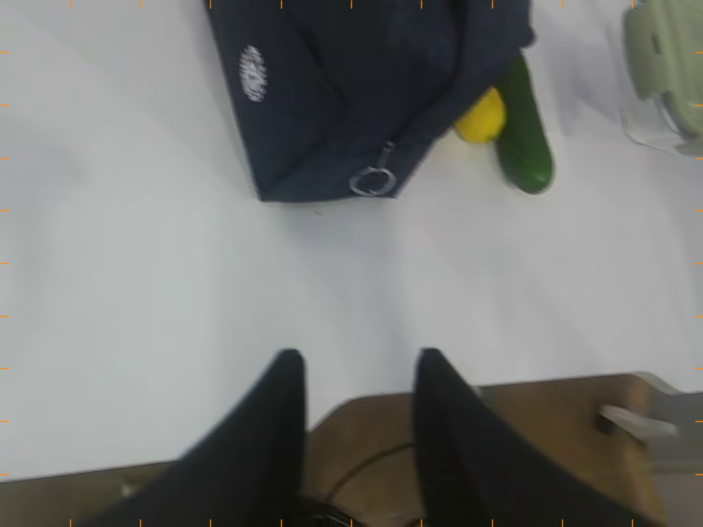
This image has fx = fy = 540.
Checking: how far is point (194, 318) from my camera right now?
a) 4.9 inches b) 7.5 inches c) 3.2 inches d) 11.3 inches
d)
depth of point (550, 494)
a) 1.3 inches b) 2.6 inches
b)
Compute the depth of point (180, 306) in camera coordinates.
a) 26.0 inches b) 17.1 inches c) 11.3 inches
c)
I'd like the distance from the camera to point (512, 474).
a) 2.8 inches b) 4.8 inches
a)
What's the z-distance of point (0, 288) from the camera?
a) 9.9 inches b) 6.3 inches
a)
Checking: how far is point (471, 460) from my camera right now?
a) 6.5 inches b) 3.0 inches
b)
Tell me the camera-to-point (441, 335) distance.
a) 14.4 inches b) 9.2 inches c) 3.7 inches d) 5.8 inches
a)
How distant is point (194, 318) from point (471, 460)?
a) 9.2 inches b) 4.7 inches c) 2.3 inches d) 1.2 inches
a)
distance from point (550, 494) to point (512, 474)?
0.2 inches
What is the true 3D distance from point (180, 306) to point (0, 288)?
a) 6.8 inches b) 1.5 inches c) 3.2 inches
c)
